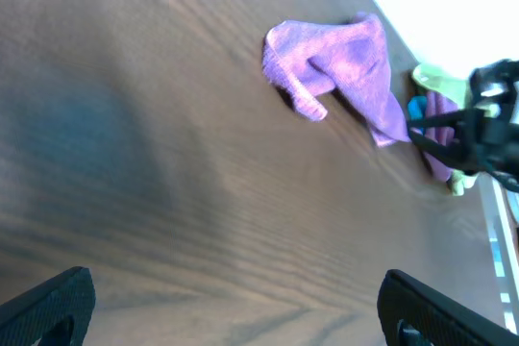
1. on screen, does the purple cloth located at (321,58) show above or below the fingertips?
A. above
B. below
A. above
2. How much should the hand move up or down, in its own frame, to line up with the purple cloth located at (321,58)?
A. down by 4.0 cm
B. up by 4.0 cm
B. up by 4.0 cm
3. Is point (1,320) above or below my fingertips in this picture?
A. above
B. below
B. below
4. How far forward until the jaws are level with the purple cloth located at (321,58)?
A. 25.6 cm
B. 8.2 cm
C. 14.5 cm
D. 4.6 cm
A. 25.6 cm
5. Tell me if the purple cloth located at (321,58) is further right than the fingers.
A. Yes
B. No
A. Yes
